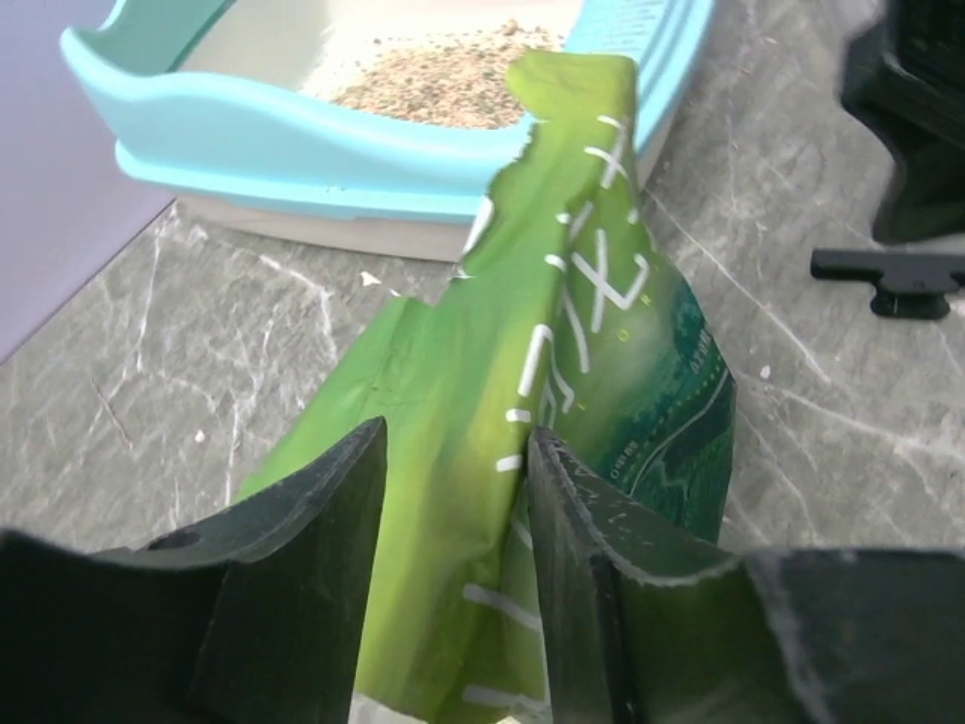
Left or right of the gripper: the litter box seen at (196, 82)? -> left
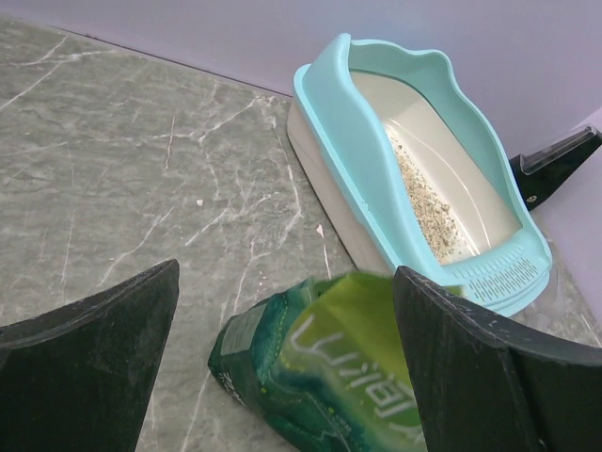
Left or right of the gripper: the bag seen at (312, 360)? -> right
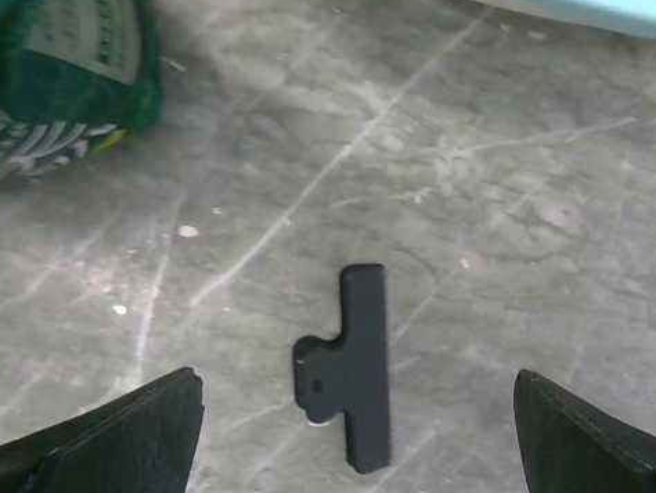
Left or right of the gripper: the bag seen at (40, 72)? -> left
